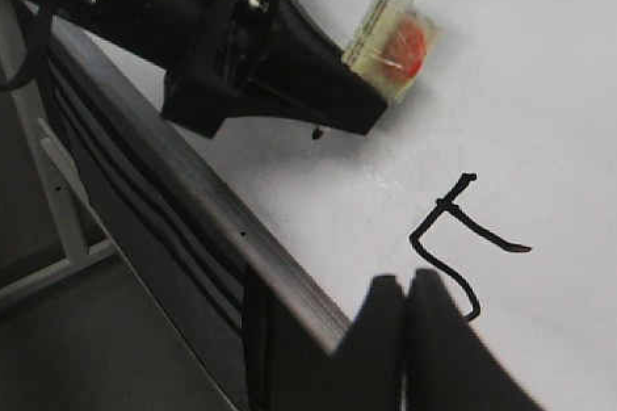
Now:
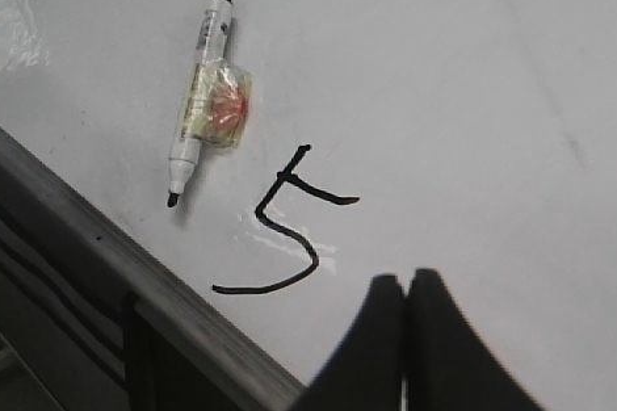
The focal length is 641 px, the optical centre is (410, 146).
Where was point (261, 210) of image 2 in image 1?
[417, 238]
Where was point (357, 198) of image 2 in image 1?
[529, 248]
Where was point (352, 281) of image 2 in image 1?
[515, 342]
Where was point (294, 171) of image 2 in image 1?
[456, 201]
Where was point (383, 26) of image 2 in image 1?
[574, 47]
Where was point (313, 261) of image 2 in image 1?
[473, 309]
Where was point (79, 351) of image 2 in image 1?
[195, 288]
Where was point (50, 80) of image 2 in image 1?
hidden
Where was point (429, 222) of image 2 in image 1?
[615, 294]
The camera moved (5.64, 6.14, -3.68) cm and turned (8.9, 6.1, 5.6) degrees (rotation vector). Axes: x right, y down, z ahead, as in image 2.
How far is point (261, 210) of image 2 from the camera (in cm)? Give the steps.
Match in image 1: (417, 238)
Lens distortion: small
Without the rotation = (417, 238) rotated by (-8.9, -6.1, -5.6) degrees = (362, 346)
Shift in y = 346 - 210 = 136 px
Pixels from centre = 346 - 146 = 200 px
Depth = (focal length * move down - pixels from centre * move ahead) / shift = (641 * 6.14 - 200 * (-3.68)) / 136 = (3935.74 - (-736)) / 136 = 4671.74 / 136 = 34.4 cm
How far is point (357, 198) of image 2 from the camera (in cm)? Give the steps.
Match in image 1: (529, 248)
Lens distortion: small
Without the rotation = (529, 248) rotated by (-8.9, -6.1, -5.6) degrees = (477, 342)
Shift in y = 342 - 198 = 144 px
Pixels from centre = 342 - 146 = 196 px
Depth = (focal length * move down - pixels from centre * move ahead) / shift = (641 * 6.14 - 196 * (-3.68)) / 144 = (3935.74 - (-721.28)) / 144 = 4657.02 / 144 = 32.3 cm
